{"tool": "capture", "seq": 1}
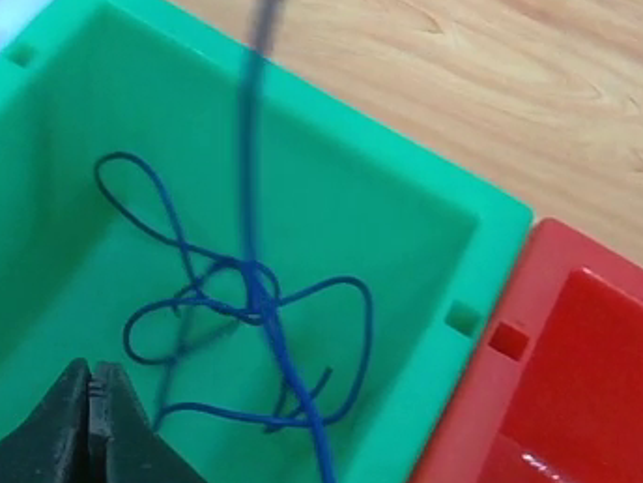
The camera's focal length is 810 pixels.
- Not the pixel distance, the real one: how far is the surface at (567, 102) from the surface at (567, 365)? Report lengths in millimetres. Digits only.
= 147
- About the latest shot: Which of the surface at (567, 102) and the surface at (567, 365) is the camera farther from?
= surface at (567, 102)
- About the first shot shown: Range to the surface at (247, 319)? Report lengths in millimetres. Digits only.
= 233
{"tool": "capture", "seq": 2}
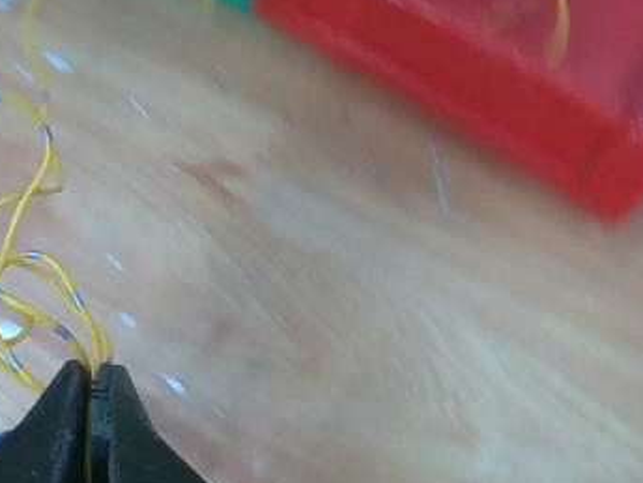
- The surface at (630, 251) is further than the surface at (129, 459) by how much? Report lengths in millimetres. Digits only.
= 159
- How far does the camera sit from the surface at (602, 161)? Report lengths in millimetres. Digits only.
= 217
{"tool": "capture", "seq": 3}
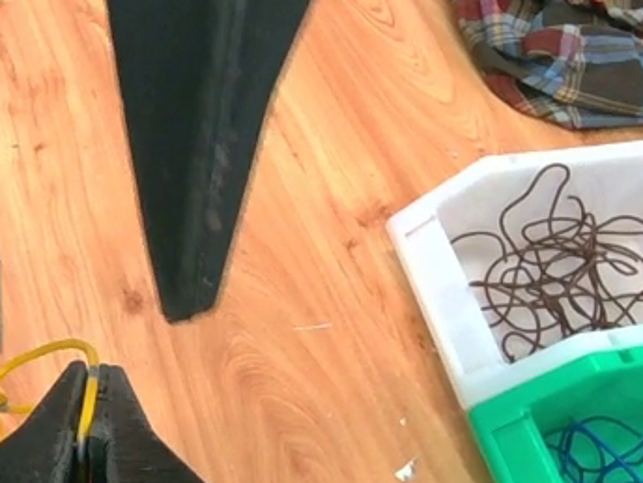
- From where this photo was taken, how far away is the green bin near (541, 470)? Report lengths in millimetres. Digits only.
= 406
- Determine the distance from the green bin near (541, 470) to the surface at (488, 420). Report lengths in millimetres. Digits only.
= 33
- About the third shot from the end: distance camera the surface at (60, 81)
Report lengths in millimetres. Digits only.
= 183
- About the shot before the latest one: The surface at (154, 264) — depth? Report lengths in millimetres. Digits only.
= 260
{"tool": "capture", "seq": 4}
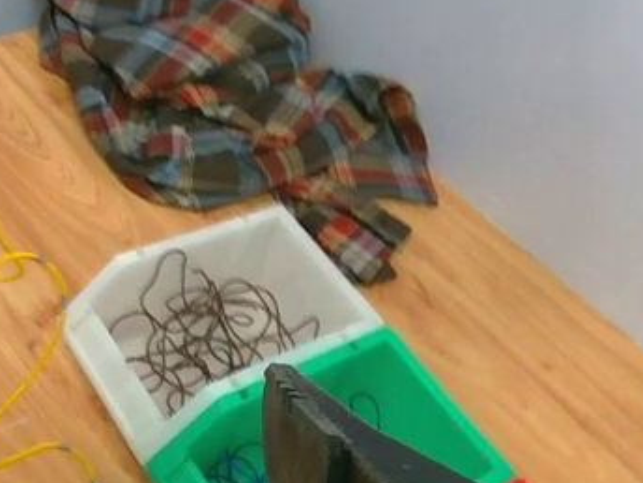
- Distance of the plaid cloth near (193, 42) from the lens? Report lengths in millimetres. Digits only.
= 752
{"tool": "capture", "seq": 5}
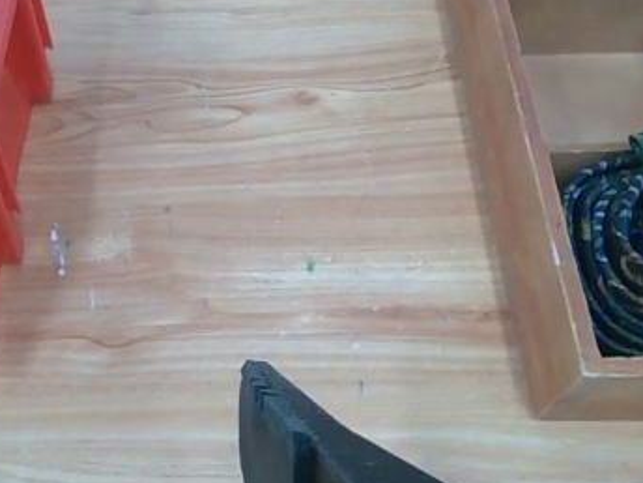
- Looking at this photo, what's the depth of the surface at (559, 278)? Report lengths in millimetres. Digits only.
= 297
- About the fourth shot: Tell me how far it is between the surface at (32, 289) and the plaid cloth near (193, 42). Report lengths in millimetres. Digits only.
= 301
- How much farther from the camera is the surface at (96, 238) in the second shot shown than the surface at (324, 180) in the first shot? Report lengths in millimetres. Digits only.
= 65
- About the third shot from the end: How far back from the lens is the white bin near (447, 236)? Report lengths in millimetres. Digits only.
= 497
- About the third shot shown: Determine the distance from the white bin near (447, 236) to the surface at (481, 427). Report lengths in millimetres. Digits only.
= 120
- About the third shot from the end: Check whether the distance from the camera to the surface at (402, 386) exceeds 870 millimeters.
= No.
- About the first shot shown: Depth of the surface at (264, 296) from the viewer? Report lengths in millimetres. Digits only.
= 232
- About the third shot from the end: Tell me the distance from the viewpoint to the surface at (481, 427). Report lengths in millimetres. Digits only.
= 425
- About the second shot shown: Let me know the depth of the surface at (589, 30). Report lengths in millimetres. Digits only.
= 265
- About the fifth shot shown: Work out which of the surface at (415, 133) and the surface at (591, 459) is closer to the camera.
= surface at (591, 459)
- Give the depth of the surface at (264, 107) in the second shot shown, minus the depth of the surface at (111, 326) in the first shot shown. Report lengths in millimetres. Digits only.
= 45
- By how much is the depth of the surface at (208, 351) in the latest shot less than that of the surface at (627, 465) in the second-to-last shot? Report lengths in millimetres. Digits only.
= 335
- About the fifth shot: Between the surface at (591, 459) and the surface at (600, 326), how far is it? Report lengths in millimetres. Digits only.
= 52
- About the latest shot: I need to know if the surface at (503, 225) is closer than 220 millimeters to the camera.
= No.
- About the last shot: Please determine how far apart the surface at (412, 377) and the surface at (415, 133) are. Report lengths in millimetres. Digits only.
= 117
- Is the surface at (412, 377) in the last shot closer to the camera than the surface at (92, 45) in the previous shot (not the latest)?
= Yes.
